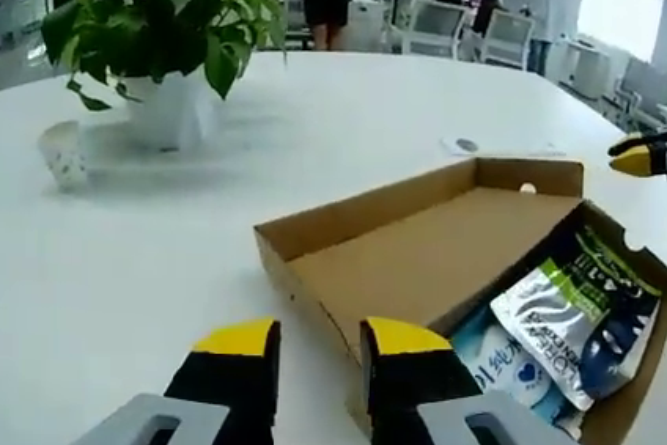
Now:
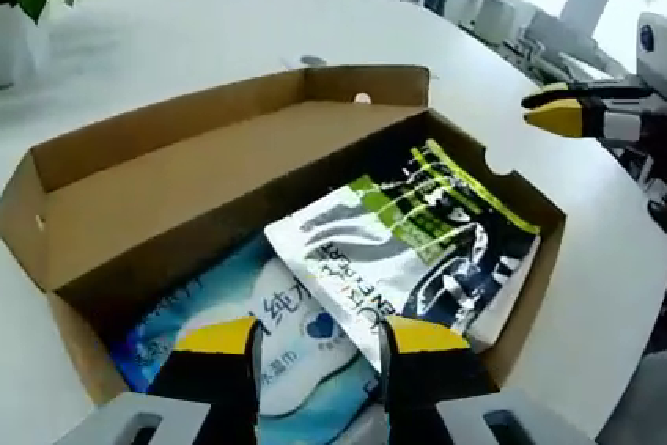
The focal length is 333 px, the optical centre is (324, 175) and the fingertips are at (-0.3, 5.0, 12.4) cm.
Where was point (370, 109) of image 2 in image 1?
[537, 198]
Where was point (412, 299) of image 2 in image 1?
[585, 350]
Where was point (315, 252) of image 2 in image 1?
[524, 319]
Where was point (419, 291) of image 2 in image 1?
[589, 344]
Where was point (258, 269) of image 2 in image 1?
[483, 333]
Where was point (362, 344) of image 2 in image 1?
[559, 382]
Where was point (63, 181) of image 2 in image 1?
[289, 257]
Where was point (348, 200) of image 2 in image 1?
[540, 279]
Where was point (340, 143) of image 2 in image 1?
[538, 237]
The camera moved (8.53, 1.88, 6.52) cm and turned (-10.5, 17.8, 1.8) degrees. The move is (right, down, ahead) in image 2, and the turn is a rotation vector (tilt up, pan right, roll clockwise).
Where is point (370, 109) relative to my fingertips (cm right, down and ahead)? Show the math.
Match in image 1: (537, 198)
Lens distortion: too large to triangulate
Depth by eye ~ 29.1 cm
Right of the camera ~ 4.1 cm
Down from the camera ~ -5.9 cm
From the fingertips = (right, down, depth) - fingertips = (4.1, -5.9, 29.1) - (-0.3, 5.0, 12.4) = (4.4, -10.9, 16.7) cm
Between the fingers? no
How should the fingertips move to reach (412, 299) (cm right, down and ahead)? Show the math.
Match in image 1: (585, 350)
Lens distortion: too large to triangulate
Depth by eye ~ 16.5 cm
Right of the camera ~ 4.8 cm
Down from the camera ~ 6.7 cm
From the fingertips = (right, down, depth) - fingertips = (4.8, 6.7, 16.5) - (-0.3, 5.0, 12.4) = (5.1, 1.7, 4.1) cm
Between the fingers? no
